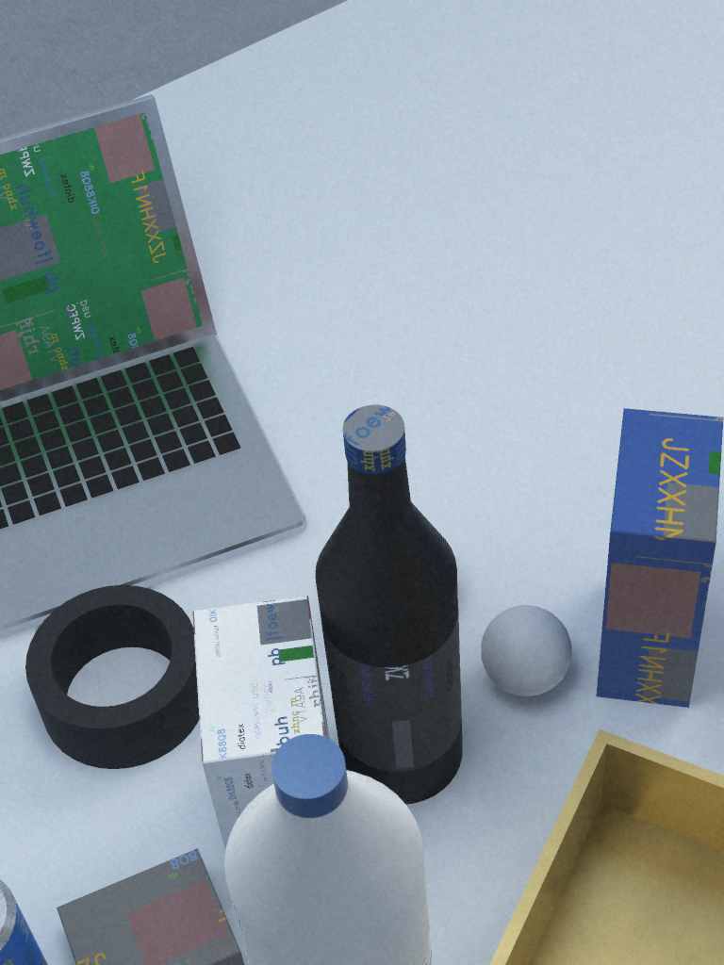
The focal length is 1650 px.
> What's the z-distance of the box located at (659,555) from the camera?
92 centimeters
> Tell me the distance between the camera and the surface at (186,188).
139 centimeters
> depth of the surface at (217,38)
258 centimeters
> How much distance separates the camera from the bottle located at (327,866)?
68 centimeters
> The bottle located at (327,866) from the box located at (659,555), distance?
32 centimeters
> how far apart the surface at (217,38) and the surface at (634,850)
189 centimeters
> Which is the more distant of the surface at (366,390) and the surface at (639,666)?
the surface at (366,390)
